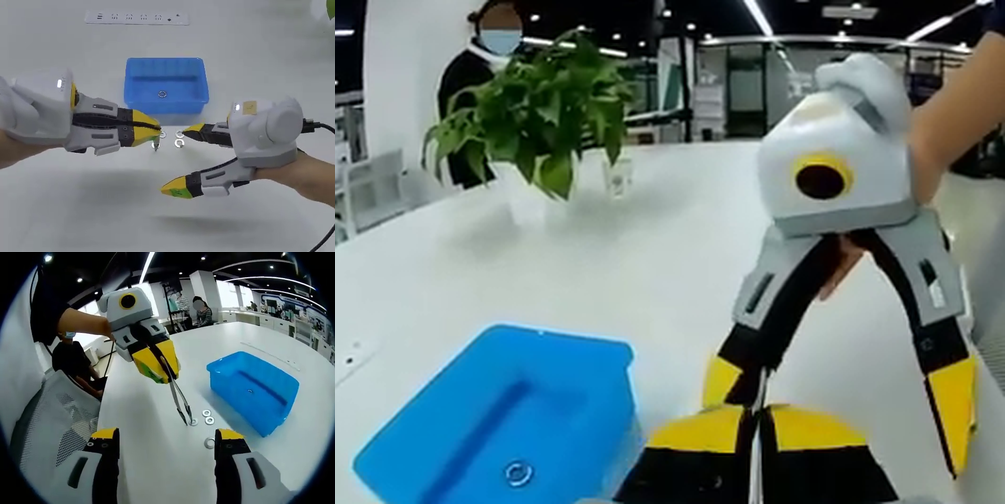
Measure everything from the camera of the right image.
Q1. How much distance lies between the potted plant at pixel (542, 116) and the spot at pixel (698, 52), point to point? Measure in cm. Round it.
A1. ~528 cm

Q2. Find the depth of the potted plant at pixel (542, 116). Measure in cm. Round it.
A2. ~58 cm

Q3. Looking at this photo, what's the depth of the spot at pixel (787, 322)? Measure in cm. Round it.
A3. ~20 cm

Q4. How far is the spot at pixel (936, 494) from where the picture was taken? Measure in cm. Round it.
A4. ~15 cm

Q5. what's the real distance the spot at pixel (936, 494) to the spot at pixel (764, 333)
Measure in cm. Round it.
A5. ~14 cm

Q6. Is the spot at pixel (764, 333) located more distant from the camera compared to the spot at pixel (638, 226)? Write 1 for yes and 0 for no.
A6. 0

